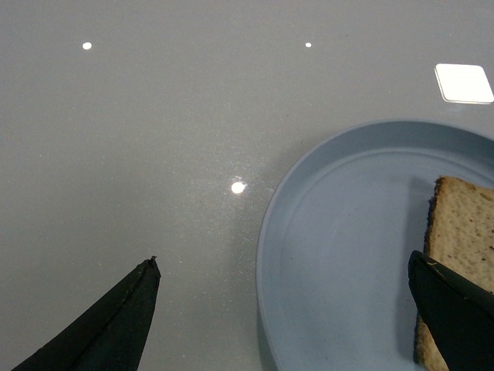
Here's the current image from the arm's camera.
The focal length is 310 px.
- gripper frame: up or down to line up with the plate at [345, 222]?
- down
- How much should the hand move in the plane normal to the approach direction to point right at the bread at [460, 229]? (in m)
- right: 0.109 m, down: 0.034 m
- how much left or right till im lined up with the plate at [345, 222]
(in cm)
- right: 5.3 cm
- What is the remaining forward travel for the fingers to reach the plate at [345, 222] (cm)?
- 7.9 cm
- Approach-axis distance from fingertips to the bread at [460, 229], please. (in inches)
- 2.2 in
